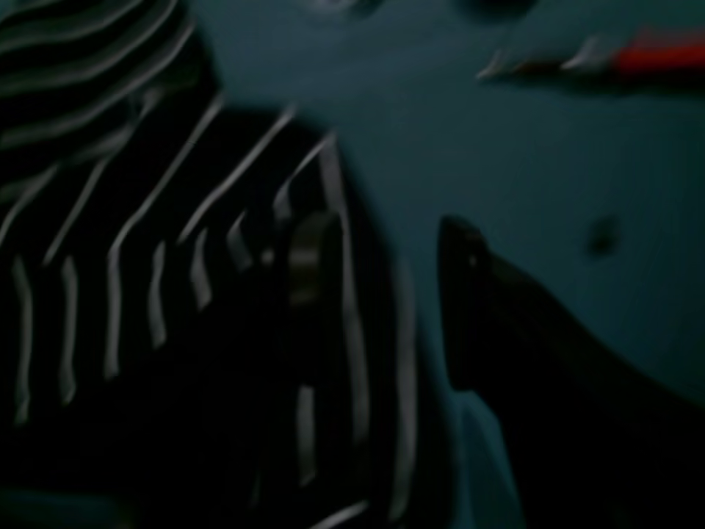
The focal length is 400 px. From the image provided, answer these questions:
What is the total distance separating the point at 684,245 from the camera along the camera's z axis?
0.546 feet

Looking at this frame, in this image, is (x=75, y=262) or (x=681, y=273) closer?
(x=681, y=273)

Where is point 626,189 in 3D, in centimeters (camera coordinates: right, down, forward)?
(12.7, -3.5, 17.6)

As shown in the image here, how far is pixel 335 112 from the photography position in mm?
219

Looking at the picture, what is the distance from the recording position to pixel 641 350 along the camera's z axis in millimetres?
164

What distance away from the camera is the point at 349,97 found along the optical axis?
0.715 feet

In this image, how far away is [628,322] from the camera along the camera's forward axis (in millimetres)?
168

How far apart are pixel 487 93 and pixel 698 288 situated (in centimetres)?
13.2

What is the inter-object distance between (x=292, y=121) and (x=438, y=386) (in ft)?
0.523

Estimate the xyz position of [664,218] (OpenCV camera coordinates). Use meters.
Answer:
(0.141, -0.021, 0.170)

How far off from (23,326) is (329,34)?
0.789 ft

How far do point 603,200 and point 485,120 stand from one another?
0.068m

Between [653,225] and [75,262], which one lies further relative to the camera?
[75,262]

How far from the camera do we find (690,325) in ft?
0.528

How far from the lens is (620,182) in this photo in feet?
0.581

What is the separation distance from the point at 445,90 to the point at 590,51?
7.4cm

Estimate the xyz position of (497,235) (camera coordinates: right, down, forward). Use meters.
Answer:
(0.069, -0.014, 0.187)

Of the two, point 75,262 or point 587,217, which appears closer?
point 587,217

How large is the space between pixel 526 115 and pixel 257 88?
15.0 centimetres

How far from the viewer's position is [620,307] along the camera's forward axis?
0.556ft

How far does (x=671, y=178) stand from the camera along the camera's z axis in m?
0.172
